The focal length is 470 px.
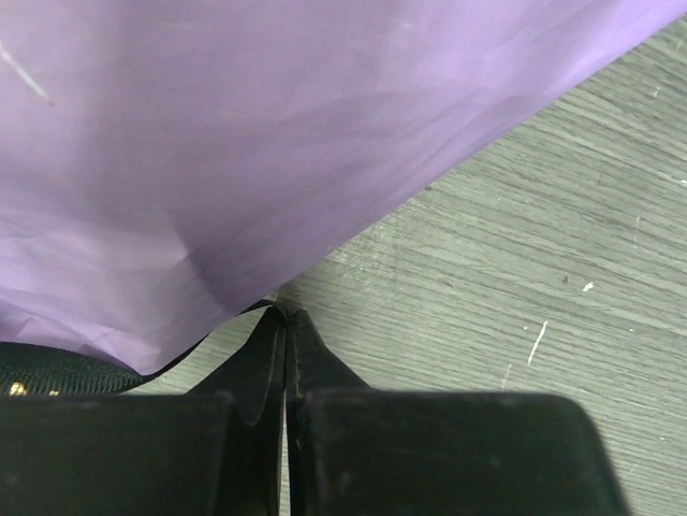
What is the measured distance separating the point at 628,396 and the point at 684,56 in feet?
0.383

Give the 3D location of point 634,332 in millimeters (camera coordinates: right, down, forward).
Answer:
(101, 26, 173)

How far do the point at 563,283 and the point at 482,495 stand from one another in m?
0.145

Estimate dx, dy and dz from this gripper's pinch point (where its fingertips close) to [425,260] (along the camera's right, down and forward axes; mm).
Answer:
(45, -19, 2)

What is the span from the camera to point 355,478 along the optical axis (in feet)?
0.101

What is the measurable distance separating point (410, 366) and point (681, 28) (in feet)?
0.407

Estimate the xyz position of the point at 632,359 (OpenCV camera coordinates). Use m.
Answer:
(0.103, 0.037, 0.177)

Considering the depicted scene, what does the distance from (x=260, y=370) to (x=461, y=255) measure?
0.276ft

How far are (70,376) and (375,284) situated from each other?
91 millimetres

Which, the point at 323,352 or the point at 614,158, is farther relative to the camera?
the point at 614,158

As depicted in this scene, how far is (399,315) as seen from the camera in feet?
0.512

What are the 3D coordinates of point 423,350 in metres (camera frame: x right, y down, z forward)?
(0.027, 0.032, 0.163)

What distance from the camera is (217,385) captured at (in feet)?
0.271

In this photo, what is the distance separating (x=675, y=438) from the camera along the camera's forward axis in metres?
0.195

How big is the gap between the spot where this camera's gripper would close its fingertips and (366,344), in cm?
3.0

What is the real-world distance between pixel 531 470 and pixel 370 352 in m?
0.129

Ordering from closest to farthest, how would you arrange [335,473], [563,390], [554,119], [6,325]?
1. [335,473]
2. [6,325]
3. [554,119]
4. [563,390]

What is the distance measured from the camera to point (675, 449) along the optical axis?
0.648 feet

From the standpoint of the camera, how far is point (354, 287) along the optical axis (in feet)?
0.492

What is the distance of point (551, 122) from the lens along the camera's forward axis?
0.140m

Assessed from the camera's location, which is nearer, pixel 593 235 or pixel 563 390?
pixel 593 235

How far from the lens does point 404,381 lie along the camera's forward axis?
0.166 metres

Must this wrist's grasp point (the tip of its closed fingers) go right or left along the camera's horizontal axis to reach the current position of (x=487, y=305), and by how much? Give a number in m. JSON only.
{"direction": "right", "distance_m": 0.067}

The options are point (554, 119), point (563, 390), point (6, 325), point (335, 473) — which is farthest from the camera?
point (563, 390)

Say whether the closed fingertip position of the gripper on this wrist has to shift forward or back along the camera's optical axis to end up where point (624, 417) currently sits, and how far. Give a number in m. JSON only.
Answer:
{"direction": "forward", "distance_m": 0.039}

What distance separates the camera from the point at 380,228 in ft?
0.472
